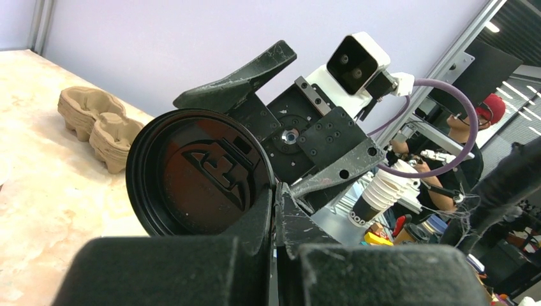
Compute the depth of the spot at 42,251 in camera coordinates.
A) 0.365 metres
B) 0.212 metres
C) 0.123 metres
A) 0.365 metres
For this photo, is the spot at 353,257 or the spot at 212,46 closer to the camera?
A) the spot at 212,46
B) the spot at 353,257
B) the spot at 353,257
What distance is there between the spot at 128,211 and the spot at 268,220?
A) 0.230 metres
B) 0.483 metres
B) 0.483 metres
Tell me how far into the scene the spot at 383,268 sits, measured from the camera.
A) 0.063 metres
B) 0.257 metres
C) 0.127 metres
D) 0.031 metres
D) 0.031 metres
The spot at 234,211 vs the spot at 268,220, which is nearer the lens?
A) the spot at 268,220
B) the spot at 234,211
A) the spot at 268,220
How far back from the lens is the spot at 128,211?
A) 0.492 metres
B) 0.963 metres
A) 0.492 metres
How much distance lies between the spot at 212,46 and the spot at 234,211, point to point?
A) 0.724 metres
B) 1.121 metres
A) 0.724 metres
